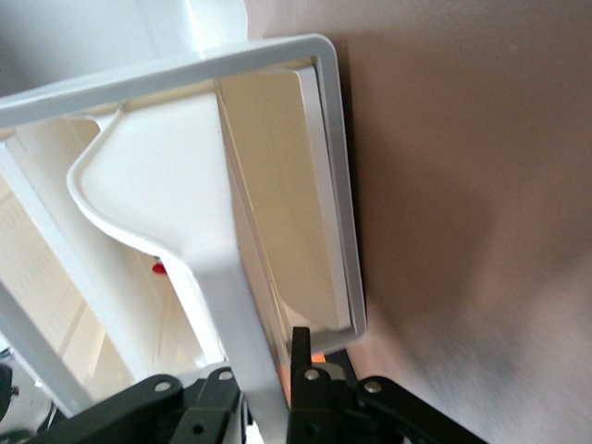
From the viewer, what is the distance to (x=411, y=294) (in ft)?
0.763

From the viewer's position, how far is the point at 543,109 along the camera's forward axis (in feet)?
0.346

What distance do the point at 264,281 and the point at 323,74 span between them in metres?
0.170

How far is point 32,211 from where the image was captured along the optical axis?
237 mm

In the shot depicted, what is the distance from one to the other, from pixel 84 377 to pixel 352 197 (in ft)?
1.003

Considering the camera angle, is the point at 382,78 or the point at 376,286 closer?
the point at 382,78

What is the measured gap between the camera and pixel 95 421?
0.307 feet

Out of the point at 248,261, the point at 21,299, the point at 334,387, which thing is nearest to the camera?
the point at 248,261

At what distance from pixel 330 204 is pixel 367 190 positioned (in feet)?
0.130

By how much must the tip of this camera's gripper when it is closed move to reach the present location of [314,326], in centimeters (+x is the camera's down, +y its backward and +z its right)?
(4.3, -21.2, 2.6)

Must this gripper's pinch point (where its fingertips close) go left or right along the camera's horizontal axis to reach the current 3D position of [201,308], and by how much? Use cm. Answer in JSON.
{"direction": "left", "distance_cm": 7.3}

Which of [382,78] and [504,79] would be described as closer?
[504,79]

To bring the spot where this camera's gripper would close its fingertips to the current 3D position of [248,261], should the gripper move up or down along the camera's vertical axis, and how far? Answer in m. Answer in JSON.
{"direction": "up", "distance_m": 0.053}

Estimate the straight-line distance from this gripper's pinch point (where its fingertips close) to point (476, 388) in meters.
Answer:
0.104

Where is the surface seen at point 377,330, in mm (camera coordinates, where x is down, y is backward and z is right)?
(95, -326, 72)

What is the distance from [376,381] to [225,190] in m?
0.076

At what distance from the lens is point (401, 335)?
0.874ft

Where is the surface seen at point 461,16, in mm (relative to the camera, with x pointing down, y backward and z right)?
(-76, -129, 59)

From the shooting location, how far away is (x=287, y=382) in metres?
0.121

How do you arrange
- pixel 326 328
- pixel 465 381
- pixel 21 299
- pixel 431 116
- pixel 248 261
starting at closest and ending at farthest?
pixel 248 261 < pixel 431 116 < pixel 465 381 < pixel 21 299 < pixel 326 328

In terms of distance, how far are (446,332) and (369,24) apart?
17.6 cm

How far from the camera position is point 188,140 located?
0.146 meters

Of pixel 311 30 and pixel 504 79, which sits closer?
pixel 504 79

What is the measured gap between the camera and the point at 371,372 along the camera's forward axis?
386mm

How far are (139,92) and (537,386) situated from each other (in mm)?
251

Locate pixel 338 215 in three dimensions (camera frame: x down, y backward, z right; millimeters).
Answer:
(-9, -293, 32)

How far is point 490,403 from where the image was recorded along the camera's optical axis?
17.0cm
